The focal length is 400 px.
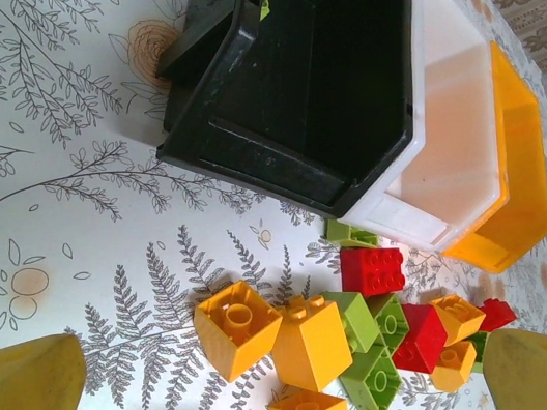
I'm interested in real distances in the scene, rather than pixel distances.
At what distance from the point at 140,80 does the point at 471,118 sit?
0.25 metres

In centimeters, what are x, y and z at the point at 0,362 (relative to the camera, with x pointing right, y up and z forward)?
(-5.2, -3.0, 7.7)

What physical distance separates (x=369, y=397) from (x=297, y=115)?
188 mm

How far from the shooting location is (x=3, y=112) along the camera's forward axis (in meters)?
0.16

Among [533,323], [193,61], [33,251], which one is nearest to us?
[33,251]

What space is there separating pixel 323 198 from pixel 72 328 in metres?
0.14

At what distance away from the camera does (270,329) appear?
200 mm

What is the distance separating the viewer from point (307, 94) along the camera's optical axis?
28.4 centimetres

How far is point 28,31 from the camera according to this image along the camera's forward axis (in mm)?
173

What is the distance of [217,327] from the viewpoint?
0.19m

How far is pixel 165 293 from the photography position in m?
0.20

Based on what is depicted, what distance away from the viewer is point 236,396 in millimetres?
215

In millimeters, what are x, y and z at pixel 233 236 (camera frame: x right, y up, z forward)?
(-23, -18, 229)

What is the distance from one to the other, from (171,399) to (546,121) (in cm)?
79.9

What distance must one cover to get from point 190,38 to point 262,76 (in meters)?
0.08

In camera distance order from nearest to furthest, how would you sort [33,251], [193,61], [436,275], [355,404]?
[33,251], [193,61], [355,404], [436,275]

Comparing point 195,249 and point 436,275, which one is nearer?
point 195,249

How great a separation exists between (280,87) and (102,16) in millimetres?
115

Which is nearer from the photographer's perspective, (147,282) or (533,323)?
(147,282)

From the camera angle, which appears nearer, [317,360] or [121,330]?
[121,330]

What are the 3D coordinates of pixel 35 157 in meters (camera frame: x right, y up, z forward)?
(-0.100, 0.020, 0.168)

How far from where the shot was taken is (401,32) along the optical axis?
0.24 m

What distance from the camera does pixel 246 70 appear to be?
0.820ft
